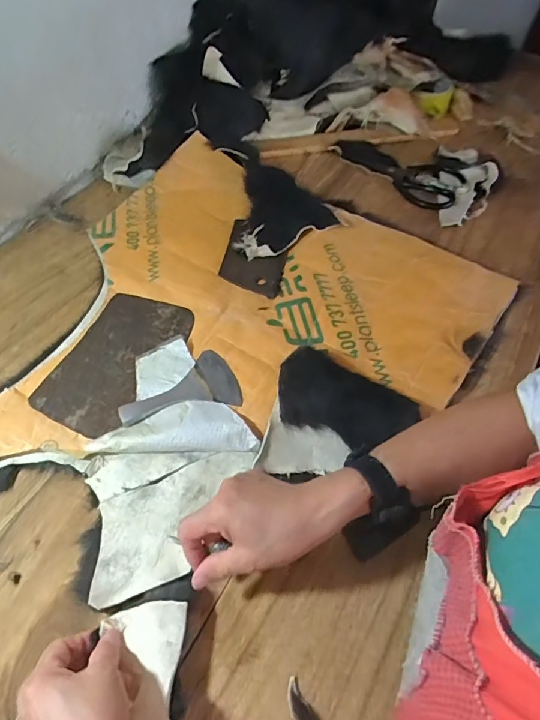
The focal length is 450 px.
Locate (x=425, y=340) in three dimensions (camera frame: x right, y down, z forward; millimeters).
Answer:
(205, -26, 591)

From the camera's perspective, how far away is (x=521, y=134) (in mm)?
953

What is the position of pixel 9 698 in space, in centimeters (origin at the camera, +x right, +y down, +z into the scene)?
(-21.9, 28.5, 37.9)

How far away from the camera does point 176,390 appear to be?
53.9 centimetres

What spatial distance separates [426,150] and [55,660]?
1.036 metres

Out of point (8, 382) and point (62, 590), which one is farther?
point (8, 382)

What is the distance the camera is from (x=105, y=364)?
0.562 metres

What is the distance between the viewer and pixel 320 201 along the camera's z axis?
2.469 ft

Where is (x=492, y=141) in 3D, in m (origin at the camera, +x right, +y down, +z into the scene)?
(0.499, -0.488, 1.007)

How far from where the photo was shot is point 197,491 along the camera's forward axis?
0.471 meters

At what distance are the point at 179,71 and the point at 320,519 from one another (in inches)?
31.90

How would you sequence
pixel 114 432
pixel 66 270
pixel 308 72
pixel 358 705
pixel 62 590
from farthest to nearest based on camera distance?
pixel 308 72, pixel 66 270, pixel 114 432, pixel 62 590, pixel 358 705

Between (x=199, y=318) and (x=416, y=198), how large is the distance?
0.467 meters

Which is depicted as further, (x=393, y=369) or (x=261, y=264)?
(x=261, y=264)

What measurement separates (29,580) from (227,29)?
3.056ft

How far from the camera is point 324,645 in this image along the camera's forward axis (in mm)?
407

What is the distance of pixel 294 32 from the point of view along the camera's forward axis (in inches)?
36.01

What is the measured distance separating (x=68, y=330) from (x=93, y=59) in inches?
18.16

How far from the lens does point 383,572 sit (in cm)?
43.7

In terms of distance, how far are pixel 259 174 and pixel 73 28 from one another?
34.6cm

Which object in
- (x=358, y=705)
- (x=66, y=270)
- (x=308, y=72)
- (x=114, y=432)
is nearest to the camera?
(x=358, y=705)

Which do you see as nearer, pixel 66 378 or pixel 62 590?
pixel 62 590

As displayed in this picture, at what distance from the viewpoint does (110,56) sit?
0.741 meters
